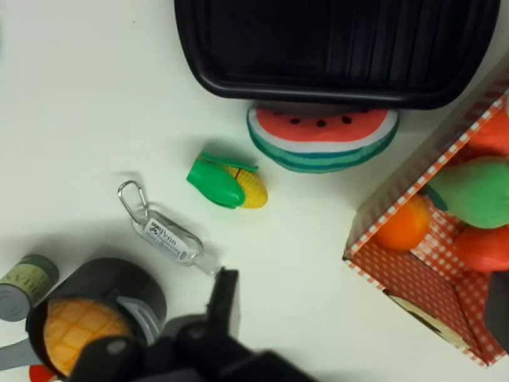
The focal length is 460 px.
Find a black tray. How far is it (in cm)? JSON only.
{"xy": [334, 50], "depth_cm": 39.6}
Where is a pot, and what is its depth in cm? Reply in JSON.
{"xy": [120, 276], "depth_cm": 45.1}
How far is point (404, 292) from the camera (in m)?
0.40
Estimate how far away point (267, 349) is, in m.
0.54
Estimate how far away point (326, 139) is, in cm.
38.0
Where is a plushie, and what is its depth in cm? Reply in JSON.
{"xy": [79, 328], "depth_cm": 41.6}
